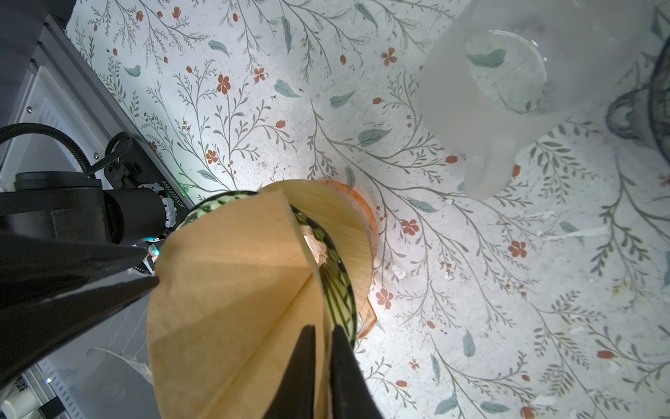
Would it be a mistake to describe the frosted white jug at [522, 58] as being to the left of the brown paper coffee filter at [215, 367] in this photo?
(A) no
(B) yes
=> B
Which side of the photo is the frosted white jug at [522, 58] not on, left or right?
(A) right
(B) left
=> B
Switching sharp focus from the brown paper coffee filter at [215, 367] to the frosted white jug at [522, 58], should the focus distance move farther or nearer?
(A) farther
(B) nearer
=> A
